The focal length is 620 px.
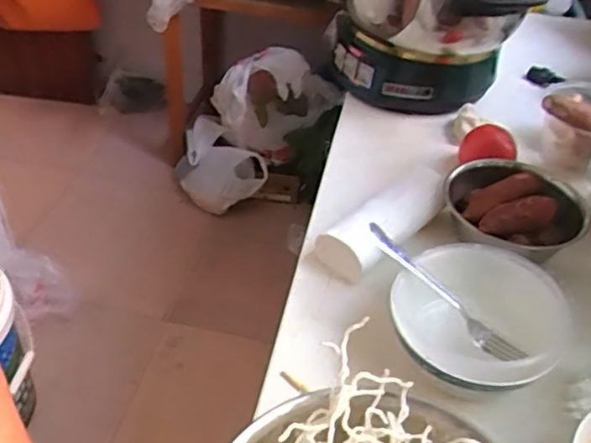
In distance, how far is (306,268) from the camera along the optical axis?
67.4 centimetres

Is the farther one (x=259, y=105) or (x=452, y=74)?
(x=259, y=105)

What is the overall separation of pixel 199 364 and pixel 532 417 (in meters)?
1.104

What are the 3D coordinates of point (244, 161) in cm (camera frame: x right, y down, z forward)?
(-16.3, -19.2, 197.6)

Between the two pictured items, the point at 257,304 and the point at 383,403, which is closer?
the point at 383,403

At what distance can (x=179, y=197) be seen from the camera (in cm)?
206.0

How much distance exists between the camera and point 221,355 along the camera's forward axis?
1555 mm

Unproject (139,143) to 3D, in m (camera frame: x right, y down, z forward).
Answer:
(-0.602, -0.300, 2.383)

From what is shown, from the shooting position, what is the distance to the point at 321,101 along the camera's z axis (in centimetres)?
200.1

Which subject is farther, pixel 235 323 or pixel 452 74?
pixel 235 323

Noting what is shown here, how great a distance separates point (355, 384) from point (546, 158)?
1.853ft

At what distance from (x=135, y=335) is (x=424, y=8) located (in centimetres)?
111.1

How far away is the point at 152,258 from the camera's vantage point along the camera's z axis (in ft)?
6.184

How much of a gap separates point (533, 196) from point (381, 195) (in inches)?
6.78

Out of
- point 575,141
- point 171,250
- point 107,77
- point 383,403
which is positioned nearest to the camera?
point 383,403

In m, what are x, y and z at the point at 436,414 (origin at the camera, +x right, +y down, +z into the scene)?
(0.109, 0.149, 0.477)

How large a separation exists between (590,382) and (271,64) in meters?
1.378

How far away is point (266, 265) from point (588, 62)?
98.7 centimetres

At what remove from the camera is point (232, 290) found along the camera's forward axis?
68.21 inches

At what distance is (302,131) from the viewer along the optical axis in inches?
76.90

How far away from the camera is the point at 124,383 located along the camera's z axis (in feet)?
4.909

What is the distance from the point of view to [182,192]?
80.76 inches

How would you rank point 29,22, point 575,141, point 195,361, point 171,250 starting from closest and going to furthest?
1. point 575,141
2. point 195,361
3. point 171,250
4. point 29,22
